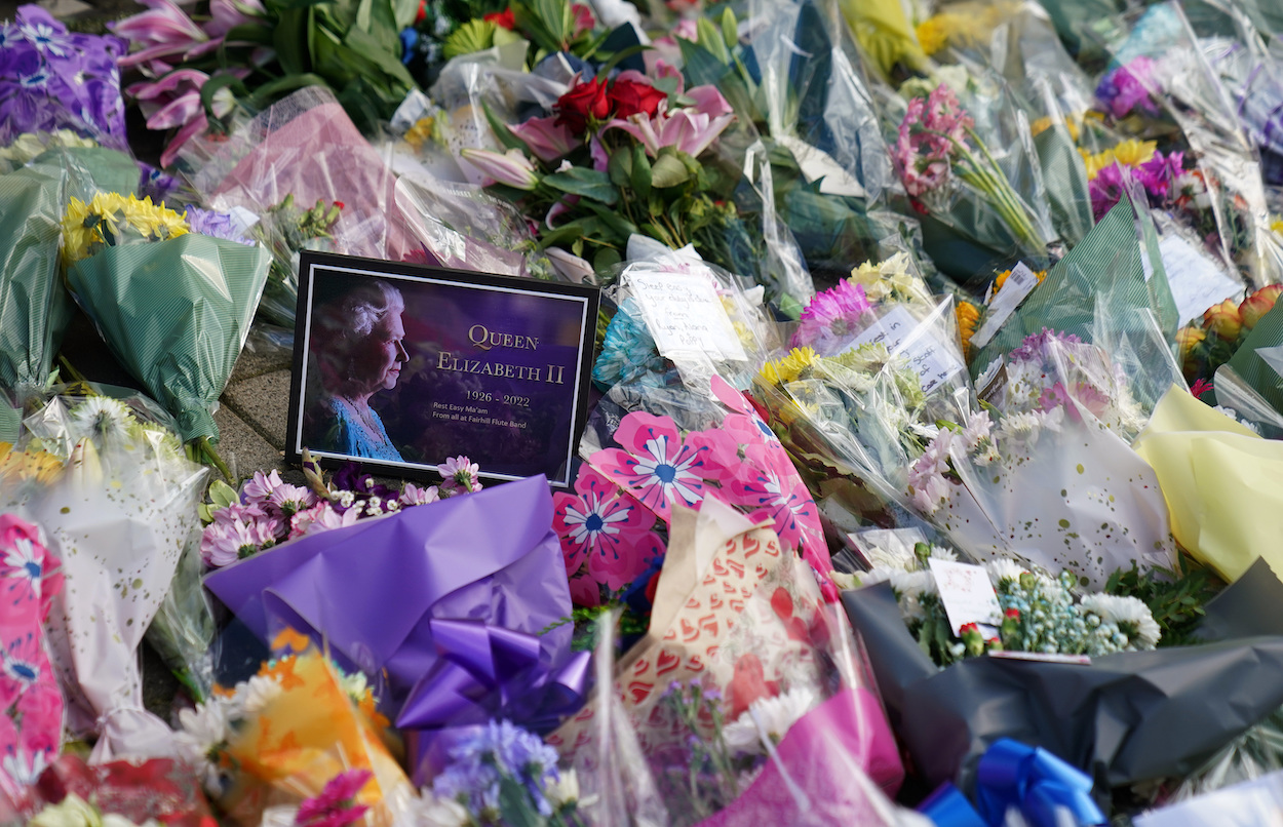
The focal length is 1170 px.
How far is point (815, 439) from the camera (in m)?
1.272
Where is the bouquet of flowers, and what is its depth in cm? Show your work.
Location: (1021, 615)
Opposite edges: (860, 581), (1160, 632)
Span in pixels = √((1160 − 860)² + (632 − 581)²) = 304 px
Real span ≈ 27.0 cm
Distance from the camera = focal length × real span ÷ span in pixels = 1170 × 27.0 ÷ 304 = 103.9 cm
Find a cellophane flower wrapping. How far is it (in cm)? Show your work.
Location: (866, 390)
Opposite edges: (830, 515), (902, 254)
Span in pixels = √((902 − 830)² + (515 − 254)²) = 271 px
Real span ≈ 30.6 cm
Distance from the camera = focal length × real span ÷ span in pixels = 1170 × 30.6 ÷ 271 = 132.1 cm
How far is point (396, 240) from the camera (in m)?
1.623
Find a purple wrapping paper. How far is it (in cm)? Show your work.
Location: (411, 580)
Opposite edges: (229, 605), (559, 559)
Span in pixels = √((559 − 229)² + (605 − 559)²) = 333 px
Real span ≈ 30.7 cm
Distance from the camera = focal length × real span ÷ span in pixels = 1170 × 30.7 ÷ 333 = 107.9 cm
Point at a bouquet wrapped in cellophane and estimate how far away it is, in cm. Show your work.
Location: (165, 298)
Opposite edges: (109, 193), (230, 474)
Span in pixels = √((230 − 109)² + (474 − 193)²) = 306 px
Real span ≈ 36.1 cm
Distance from the camera = focal length × real span ÷ span in pixels = 1170 × 36.1 ÷ 306 = 138.0 cm
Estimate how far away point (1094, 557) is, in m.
1.121
